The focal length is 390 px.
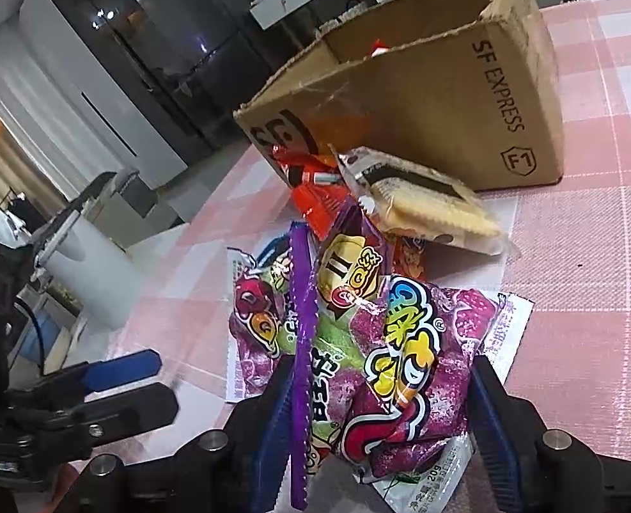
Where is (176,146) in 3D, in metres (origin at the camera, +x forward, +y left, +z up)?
(2.925, 1.130, 0.869)

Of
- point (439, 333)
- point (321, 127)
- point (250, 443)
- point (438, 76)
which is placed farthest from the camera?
point (321, 127)

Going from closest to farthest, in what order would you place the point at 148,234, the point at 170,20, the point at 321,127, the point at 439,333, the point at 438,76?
the point at 439,333 → the point at 438,76 → the point at 321,127 → the point at 148,234 → the point at 170,20

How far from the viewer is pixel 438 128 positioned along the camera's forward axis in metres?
0.185

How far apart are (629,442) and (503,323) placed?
67 mm

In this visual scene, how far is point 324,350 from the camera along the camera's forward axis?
4.18 inches

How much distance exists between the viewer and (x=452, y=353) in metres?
0.106

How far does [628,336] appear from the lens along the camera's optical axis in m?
0.106

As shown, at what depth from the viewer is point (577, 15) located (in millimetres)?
293

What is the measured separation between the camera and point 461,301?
0.388 feet

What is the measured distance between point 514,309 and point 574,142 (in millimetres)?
123

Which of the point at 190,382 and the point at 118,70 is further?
the point at 118,70

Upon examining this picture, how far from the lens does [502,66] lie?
0.464ft

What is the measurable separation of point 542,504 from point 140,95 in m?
3.171

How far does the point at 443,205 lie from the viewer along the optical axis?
0.497 feet

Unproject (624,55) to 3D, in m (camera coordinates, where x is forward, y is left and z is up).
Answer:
(0.205, -0.232, 0.164)

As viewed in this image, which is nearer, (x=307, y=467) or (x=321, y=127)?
(x=307, y=467)

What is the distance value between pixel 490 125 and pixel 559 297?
0.088 m

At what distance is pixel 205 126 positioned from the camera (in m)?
2.659

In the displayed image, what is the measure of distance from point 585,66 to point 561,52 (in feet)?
0.149

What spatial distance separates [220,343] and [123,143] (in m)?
3.301

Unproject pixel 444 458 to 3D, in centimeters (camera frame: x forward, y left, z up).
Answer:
(11.1, -4.0, -6.6)
